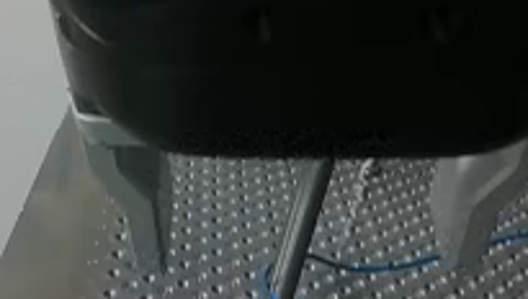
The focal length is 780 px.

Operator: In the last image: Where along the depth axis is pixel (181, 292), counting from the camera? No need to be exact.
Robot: Approx. 434 millimetres.
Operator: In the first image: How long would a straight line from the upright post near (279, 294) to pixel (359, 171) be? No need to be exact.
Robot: Approx. 348 millimetres.
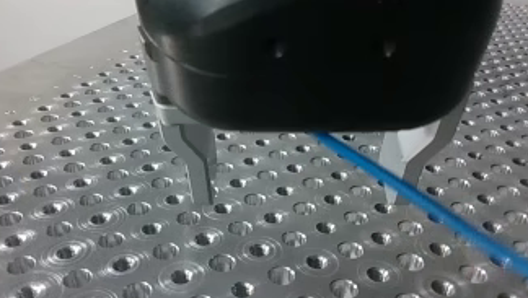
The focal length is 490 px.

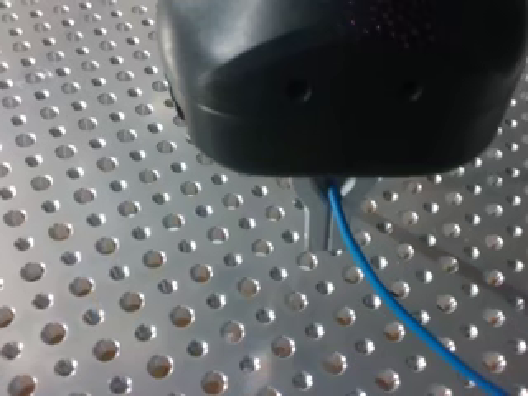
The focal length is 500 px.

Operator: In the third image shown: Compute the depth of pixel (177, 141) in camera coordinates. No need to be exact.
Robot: Approx. 249 millimetres.
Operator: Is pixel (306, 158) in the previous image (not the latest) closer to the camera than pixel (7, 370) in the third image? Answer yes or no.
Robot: No.
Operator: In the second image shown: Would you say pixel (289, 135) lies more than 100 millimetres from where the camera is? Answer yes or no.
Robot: Yes.
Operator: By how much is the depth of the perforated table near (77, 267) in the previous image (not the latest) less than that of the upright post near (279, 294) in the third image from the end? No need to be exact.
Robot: 151 millimetres.
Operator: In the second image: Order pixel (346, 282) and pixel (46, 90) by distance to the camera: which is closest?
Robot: Pixel (346, 282).
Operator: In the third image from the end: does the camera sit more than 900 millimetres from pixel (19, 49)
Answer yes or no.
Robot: Yes.
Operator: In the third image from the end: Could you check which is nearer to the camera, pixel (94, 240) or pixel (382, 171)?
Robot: Pixel (94, 240).
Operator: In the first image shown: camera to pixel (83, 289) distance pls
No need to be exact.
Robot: Approx. 417 millimetres.
